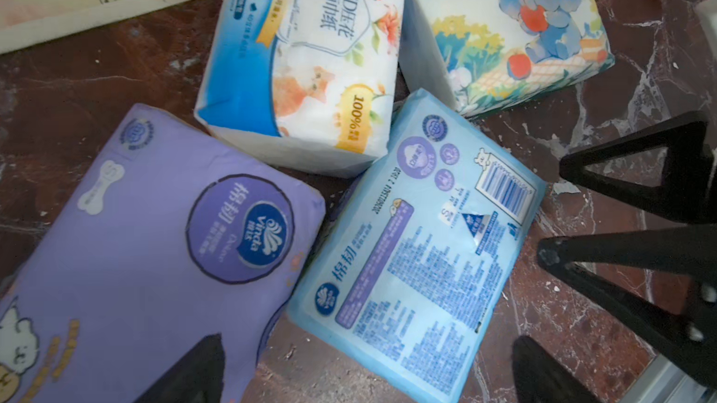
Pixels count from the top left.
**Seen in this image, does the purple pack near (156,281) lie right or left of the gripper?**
left

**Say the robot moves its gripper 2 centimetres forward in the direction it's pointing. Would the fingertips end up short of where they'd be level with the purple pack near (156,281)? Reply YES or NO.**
YES

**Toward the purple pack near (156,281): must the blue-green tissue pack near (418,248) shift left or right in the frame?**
left

